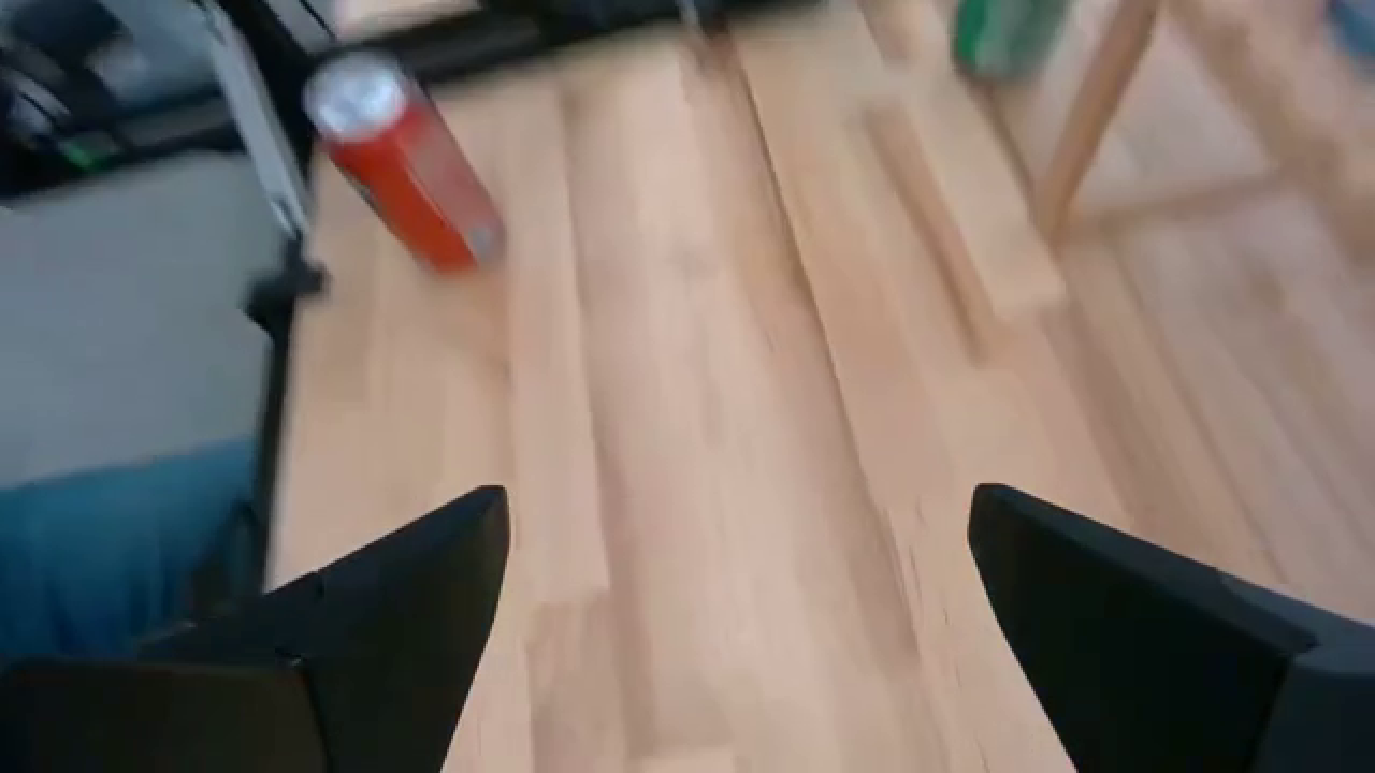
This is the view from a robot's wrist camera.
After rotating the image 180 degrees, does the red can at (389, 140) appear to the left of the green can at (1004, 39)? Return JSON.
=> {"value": "no"}
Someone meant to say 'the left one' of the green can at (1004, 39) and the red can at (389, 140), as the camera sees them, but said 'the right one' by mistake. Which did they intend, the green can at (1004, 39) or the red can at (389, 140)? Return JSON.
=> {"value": "the red can"}
